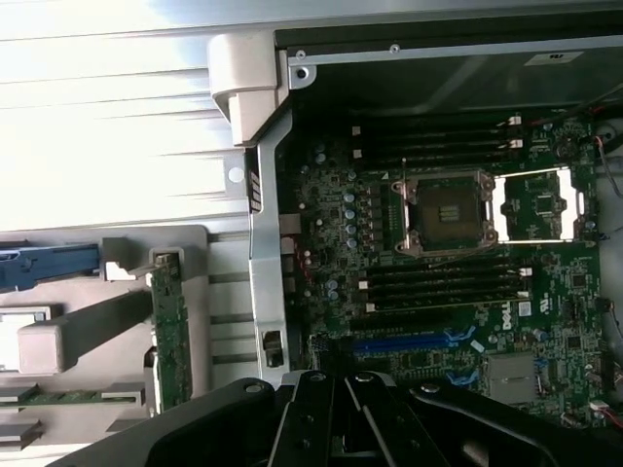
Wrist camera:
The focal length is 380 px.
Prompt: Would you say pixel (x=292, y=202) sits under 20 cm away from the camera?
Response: no

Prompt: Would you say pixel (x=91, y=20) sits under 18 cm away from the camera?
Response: no

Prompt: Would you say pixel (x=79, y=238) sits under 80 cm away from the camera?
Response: yes

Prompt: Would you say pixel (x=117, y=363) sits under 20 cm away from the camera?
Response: no

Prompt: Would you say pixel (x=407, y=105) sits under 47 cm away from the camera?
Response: yes

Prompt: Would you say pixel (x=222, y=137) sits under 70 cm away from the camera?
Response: yes

